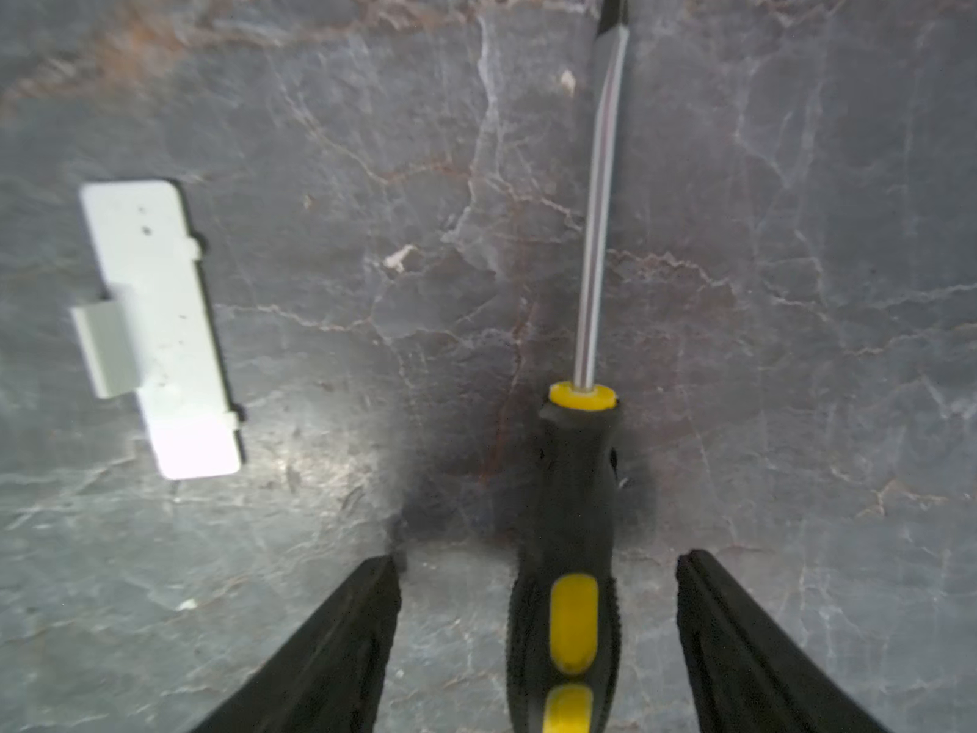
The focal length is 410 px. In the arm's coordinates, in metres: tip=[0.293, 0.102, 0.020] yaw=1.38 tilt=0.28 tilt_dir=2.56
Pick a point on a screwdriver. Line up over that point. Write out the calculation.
Screwdriver: at (563, 609)
Going straight down, the gripper lands at: (538, 588)
Error right in the image ≈ 0.005 m
Error up in the image ≈ 0.003 m
Image right, in the arm's axes = (cos(yaw), sin(yaw)) = (cos(1.38), sin(1.38)) = (0.190, 0.982)
Image up, in the arm's axes = (-sin(yaw), cos(yaw)) = (-0.982, 0.190)
Move = error right · image right + error up · image up = 0.005 · (0.190, 0.982) + 0.003 · (-0.982, 0.190) = (-0.002, 0.005) m
Goal = tip + move = (0.293, 0.102) + (-0.002, 0.005) = (0.291, 0.107) m
Length of the move = √((-0.002)² + 0.005²) = 0.005 m
Lined up to begin with (within 0.02 m)? 0.005 < 0.02, so yes
